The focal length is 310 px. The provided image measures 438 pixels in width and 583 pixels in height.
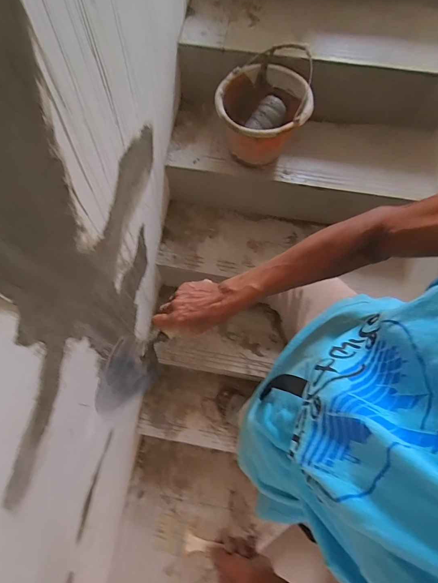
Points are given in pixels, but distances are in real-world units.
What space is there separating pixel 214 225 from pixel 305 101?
1.501 ft

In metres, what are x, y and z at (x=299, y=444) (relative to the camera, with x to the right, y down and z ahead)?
(0.077, 0.149, 0.299)

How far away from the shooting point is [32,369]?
0.415 m

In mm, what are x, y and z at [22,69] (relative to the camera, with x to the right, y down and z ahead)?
(-202, -228, 318)

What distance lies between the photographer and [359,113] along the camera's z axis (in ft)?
3.497

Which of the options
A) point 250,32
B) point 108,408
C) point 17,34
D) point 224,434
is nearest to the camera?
point 17,34

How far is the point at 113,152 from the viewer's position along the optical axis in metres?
0.564

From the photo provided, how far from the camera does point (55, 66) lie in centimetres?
36.6

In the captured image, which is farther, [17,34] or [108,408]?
[108,408]

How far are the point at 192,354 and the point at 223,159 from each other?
653 millimetres

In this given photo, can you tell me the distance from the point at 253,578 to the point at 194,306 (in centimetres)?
41.7

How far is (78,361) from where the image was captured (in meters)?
0.559

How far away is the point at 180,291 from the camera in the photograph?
1.649 feet

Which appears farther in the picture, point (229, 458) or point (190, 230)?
point (229, 458)

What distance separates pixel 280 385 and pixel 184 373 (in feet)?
2.935

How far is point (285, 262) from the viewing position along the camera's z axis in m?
0.461

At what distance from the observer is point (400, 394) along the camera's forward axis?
0.834 ft

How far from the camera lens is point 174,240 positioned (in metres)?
1.090

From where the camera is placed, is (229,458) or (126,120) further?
(229,458)

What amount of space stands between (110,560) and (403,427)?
129.8 cm

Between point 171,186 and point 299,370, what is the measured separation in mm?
802

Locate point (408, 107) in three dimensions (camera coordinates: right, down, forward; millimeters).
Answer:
(579, -561, 1016)

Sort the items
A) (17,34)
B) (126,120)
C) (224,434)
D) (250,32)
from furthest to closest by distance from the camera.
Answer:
(224,434), (250,32), (126,120), (17,34)
